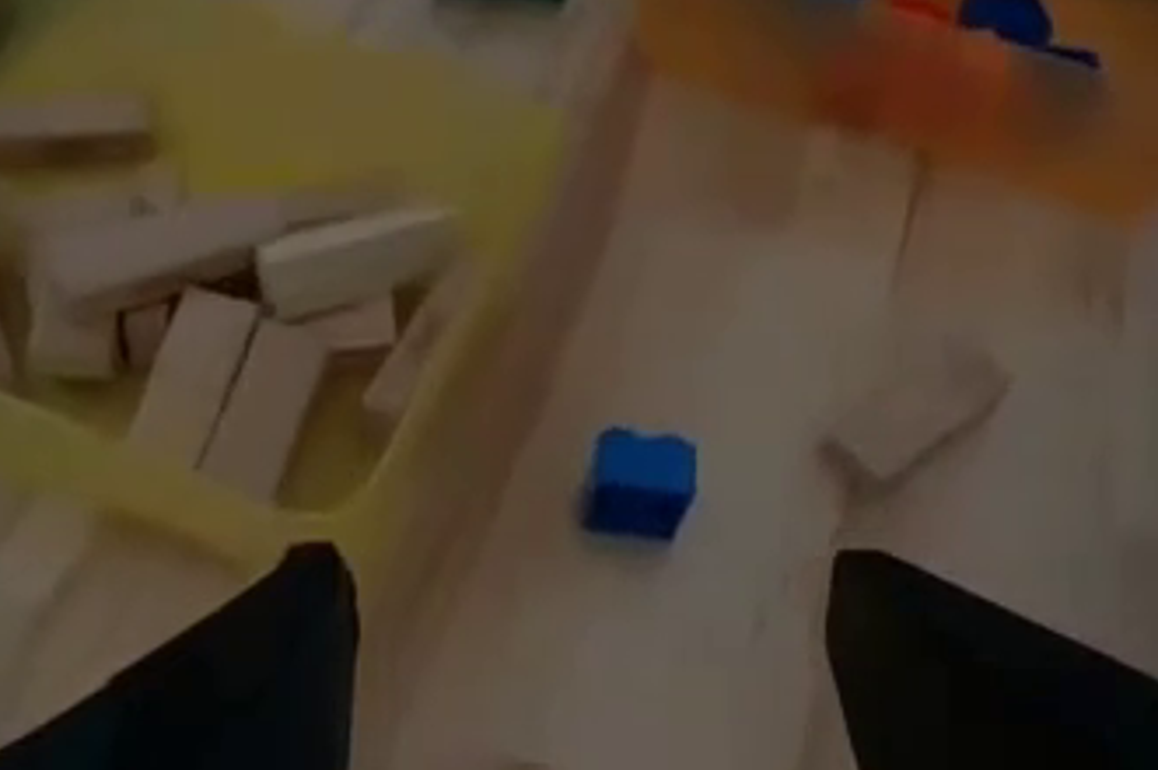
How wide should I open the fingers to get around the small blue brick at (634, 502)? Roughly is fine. 3 centimeters
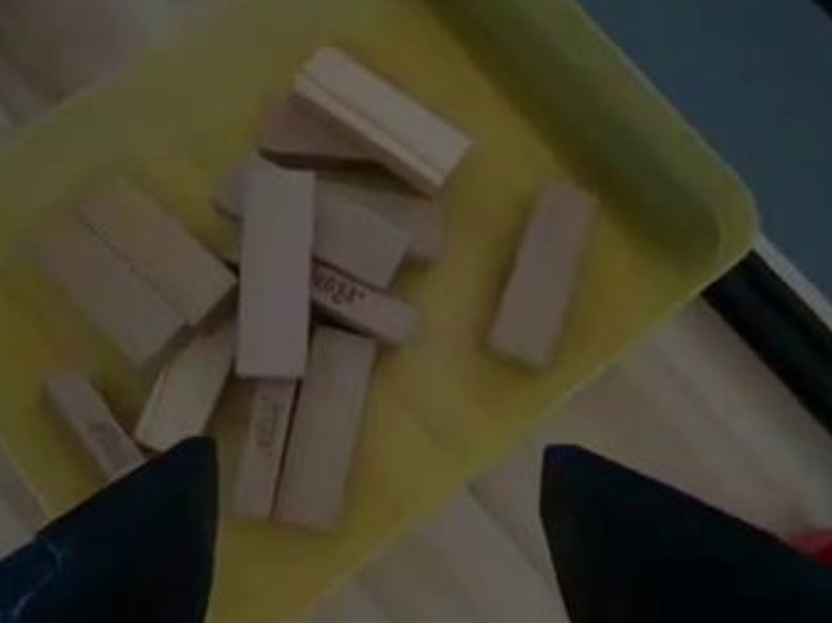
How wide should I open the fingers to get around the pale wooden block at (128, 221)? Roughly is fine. 2 centimeters
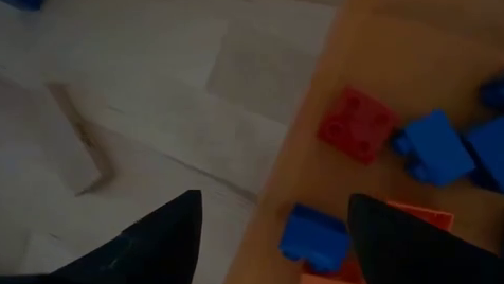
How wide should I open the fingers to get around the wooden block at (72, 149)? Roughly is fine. 3 centimeters
